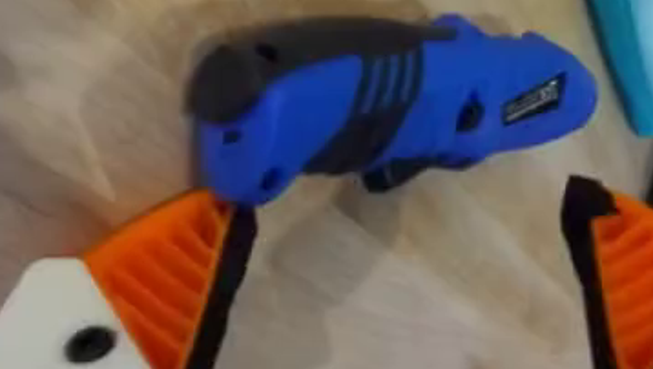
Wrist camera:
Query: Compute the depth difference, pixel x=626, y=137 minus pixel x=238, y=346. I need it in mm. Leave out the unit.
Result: 222
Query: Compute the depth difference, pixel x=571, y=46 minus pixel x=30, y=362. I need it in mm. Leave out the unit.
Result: 212
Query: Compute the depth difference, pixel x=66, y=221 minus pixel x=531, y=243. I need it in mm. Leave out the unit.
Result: -191
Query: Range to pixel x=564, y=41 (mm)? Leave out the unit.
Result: 352
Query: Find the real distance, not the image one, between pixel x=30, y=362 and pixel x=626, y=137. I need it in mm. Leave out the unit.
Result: 408
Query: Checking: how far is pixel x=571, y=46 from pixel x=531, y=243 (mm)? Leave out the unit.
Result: 112
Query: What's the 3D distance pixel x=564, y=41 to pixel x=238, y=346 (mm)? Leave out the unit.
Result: 243
